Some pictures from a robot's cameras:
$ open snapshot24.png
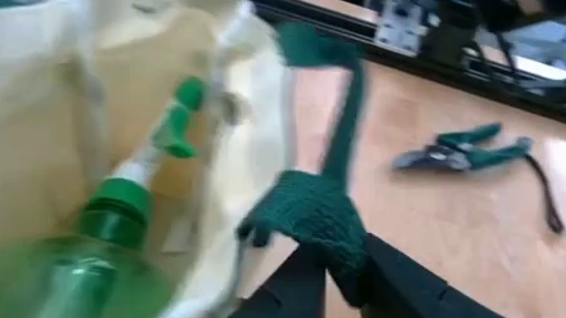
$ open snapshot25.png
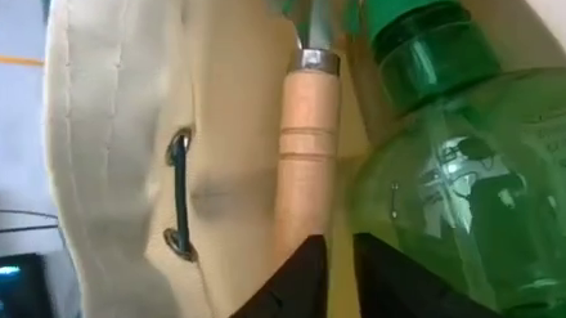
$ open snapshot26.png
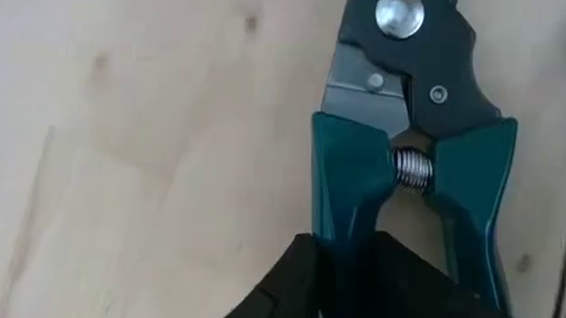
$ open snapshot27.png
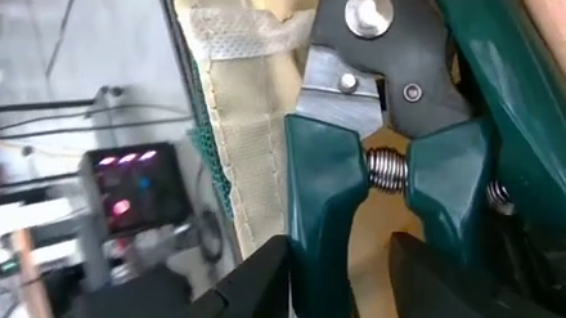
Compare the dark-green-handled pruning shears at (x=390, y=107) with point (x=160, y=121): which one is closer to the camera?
The dark-green-handled pruning shears at (x=390, y=107)
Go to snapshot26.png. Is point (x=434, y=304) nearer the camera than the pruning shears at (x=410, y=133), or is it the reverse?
Point (x=434, y=304)
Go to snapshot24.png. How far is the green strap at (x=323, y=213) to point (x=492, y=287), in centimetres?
23.5 cm
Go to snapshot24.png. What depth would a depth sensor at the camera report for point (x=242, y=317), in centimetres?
6.3 cm
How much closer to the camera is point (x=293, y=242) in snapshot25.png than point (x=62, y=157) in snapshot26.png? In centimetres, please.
3.7 cm
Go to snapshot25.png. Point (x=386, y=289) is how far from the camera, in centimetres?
7.7 cm
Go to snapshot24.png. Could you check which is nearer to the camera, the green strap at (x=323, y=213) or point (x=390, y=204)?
The green strap at (x=323, y=213)
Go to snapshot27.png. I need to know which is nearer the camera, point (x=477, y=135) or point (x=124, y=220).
Point (x=477, y=135)
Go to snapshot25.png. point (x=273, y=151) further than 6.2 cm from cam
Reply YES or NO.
YES
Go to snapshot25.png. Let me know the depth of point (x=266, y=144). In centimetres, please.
11.5 cm
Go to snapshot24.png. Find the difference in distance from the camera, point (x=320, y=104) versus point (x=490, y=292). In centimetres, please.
14.1 cm
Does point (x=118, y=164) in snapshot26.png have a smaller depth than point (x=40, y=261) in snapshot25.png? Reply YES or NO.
YES
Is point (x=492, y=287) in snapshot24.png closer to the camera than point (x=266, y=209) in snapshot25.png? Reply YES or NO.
NO
